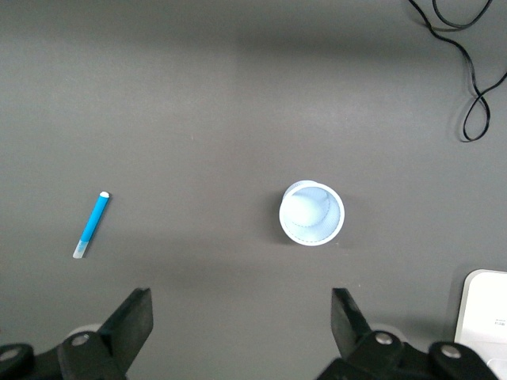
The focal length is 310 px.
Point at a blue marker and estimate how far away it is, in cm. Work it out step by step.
Pixel: (92, 224)
Endpoints: (76, 258), (106, 191)
Span in the image = sqrt((106 - 76)^2 + (258 - 191)^2) = 73 px
True span ≈ 13.9 cm
Distance from the camera = focal length * true span / span in the image = 310 * 13.9 / 73 = 59.0 cm
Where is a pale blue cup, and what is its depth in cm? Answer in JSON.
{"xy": [312, 212], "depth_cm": 52.6}
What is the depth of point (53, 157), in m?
0.545
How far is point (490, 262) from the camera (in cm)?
52.5
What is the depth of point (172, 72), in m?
0.517
